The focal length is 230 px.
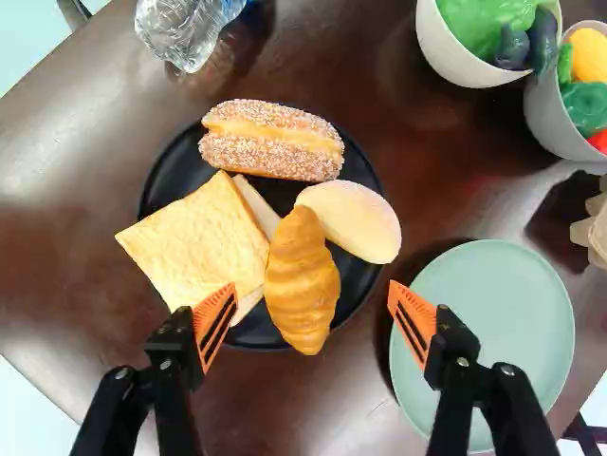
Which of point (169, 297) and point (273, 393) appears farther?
point (273, 393)

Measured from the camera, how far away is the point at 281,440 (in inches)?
9.92

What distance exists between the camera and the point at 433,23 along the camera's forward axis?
0.22 meters

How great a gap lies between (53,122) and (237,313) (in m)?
0.27

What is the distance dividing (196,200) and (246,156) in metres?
0.06

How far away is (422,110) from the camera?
279 mm

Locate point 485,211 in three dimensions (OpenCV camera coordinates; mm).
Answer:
(224, -33, 289)

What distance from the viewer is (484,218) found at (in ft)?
0.95

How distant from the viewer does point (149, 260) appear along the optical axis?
0.20m

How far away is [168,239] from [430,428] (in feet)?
1.17

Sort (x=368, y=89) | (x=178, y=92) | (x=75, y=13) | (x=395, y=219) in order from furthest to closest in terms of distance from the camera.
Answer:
1. (x=75, y=13)
2. (x=368, y=89)
3. (x=178, y=92)
4. (x=395, y=219)

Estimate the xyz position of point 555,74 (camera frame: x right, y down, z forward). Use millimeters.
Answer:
(260, -173, 229)

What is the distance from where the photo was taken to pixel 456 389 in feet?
0.31

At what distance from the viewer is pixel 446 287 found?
0.27 m

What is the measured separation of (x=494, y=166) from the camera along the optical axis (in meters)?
0.29

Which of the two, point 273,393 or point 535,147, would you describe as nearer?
point 273,393

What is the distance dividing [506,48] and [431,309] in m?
0.23

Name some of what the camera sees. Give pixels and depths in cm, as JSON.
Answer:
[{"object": "black plate", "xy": [353, 290], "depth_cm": 25.4}, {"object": "green plate", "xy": [484, 324], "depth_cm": 27.8}, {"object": "sliced bread", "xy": [194, 242], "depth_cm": 20.3}]
